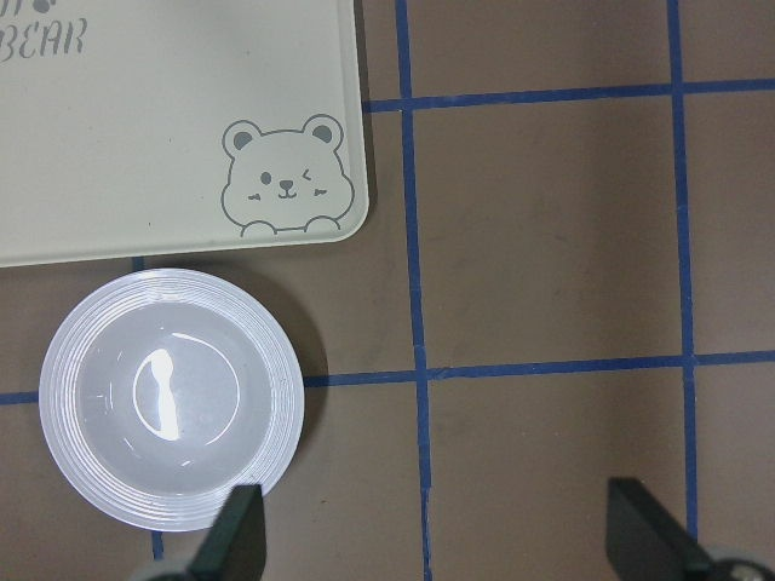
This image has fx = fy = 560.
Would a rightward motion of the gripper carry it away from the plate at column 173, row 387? yes
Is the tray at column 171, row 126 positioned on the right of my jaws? no
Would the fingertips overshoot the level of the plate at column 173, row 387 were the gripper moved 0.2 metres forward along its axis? no
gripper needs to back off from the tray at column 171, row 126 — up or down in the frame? down
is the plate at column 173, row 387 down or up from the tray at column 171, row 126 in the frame down
